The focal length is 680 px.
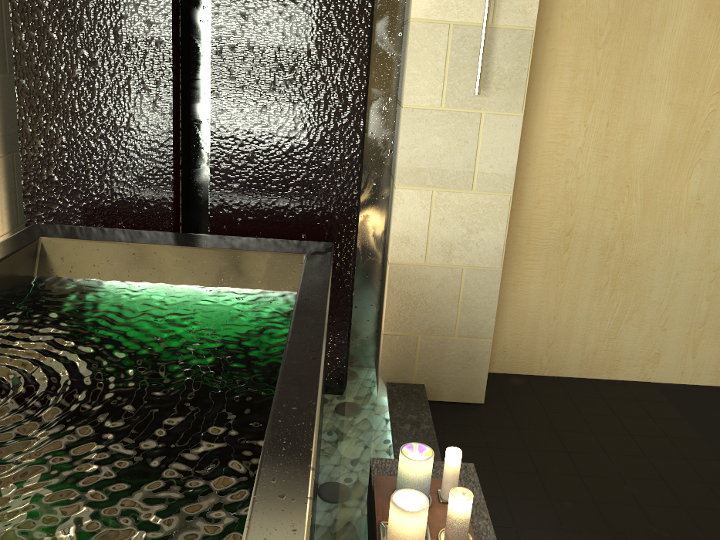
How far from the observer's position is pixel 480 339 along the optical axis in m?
2.87

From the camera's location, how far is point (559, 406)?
299 centimetres

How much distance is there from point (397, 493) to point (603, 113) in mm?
1958

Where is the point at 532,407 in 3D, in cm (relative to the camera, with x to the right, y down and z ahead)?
(74, 60, 297)

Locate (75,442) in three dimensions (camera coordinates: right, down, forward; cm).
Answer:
(-56, 34, 135)

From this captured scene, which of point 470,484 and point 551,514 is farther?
point 551,514

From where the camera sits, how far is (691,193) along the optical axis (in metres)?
3.03

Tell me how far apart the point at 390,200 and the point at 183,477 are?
6.11 feet

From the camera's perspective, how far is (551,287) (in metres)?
3.15

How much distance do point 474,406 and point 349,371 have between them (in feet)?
1.94

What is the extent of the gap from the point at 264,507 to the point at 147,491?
0.31 meters

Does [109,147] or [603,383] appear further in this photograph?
[603,383]

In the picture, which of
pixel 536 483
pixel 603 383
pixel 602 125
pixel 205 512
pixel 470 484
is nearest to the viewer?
pixel 205 512

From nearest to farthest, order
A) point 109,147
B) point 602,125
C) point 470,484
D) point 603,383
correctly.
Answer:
point 470,484, point 109,147, point 602,125, point 603,383

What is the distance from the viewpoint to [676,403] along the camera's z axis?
3.11m

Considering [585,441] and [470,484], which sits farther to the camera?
[585,441]

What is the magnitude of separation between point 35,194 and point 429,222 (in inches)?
61.0

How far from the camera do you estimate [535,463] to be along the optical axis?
2.55 metres

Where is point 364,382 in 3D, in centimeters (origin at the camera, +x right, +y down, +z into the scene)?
(2, 50, 306)

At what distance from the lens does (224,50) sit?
252 cm

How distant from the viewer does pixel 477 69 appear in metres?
2.44

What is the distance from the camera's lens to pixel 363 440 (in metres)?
2.59

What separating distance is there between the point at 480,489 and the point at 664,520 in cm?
72
